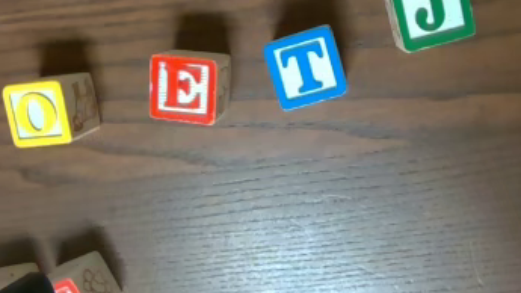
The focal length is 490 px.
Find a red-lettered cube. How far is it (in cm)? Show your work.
Pixel: (188, 73)
Edges: (187, 122), (191, 51)
Size in pixels = sqrt((191 - 187)^2 + (122 - 51)^2) = 71 px
Physical size: about 3.2 cm
Depth = focal length * physical size / size in pixels = 490 * 3.2 / 71 = 22.1 cm
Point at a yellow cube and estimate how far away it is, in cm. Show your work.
Pixel: (50, 104)
Edges: (46, 78), (58, 144)
Size in pixels = sqrt((58 - 46)^2 + (144 - 78)^2) = 67 px
Physical size: about 3.1 cm
Depth = focal length * physical size / size in pixels = 490 * 3.1 / 67 = 22.7 cm
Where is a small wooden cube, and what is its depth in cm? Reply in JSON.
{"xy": [83, 283], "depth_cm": 25.3}
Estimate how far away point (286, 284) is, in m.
0.268
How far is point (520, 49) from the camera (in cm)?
23.0
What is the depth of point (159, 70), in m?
0.216
